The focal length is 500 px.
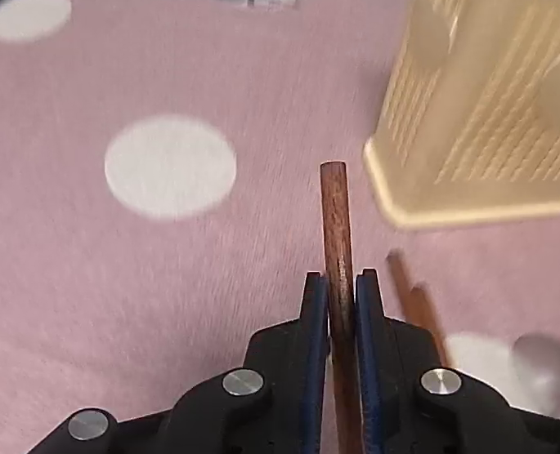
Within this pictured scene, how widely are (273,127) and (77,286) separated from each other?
14.1cm

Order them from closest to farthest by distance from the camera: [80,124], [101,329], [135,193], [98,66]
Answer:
[101,329], [135,193], [80,124], [98,66]

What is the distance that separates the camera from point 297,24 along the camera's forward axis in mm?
351

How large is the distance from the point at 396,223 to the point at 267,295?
0.256 ft

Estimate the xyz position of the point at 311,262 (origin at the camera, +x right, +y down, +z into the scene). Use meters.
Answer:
(0.014, 0.017, 0.234)

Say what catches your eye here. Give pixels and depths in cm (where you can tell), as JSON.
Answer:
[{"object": "brown wooden chopstick", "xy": [338, 232]}, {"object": "cream utensil holder", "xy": [529, 77], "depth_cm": 17.3}]

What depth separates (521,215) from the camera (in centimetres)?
26.1

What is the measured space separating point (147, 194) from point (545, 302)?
0.691 ft

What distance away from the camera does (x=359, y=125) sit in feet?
0.962

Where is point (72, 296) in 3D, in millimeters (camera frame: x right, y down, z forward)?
(-92, 33, 209)

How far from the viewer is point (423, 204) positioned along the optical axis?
0.796ft

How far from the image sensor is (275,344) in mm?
94

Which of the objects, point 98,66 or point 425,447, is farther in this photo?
point 98,66

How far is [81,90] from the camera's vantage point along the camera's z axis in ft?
0.930

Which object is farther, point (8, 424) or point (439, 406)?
point (8, 424)

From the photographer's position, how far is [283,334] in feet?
0.319

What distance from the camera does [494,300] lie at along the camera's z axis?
0.231 m

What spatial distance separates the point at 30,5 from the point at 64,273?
0.243 meters
